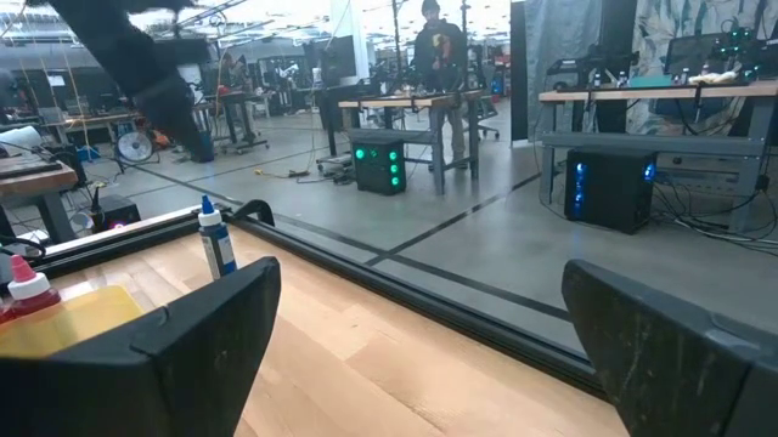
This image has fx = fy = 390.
Prompt: The gripper needs to line up with the white cap seen at <28, 289>; what side-to-side move does that take (meters)? Return JSON. Use signs: + is left.
Response: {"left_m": 0.352}

Prompt: in gripper frame, up/down to the white cap seen at <28, 289> (meters)? Return JSON. Positive means up.
Response: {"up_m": -0.137}

Prompt: What distance is the white cap seen at <28, 289> from the camera at (meters)? Return JSON.
Response: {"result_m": 0.369}

